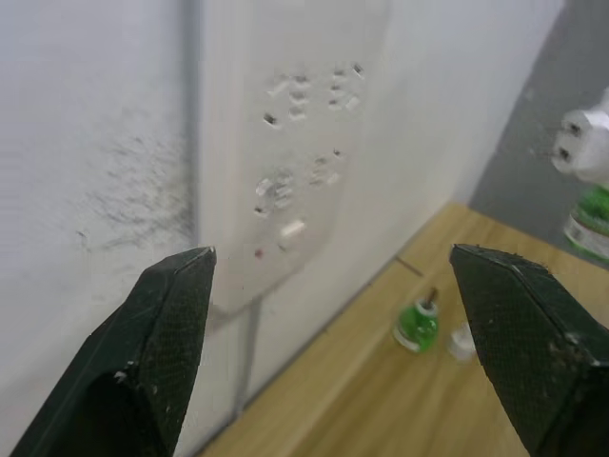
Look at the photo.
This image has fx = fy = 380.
Q1. I wonder if the point at (58, 232) is further away from the camera than the point at (585, 137). Reply YES or NO.
A1. NO

Q2. Which one's nearer, the point at (158, 271) or the point at (149, 225)?
A2. The point at (158, 271), by the look of it.

Q3. Tell me the distance between the camera and the point at (398, 363). In mm, please.
A3. 378 mm.

Q4. How far does the point at (283, 69) lie from the point of view of this shot, in mm?
A4. The camera is 124 mm from the point at (283, 69).

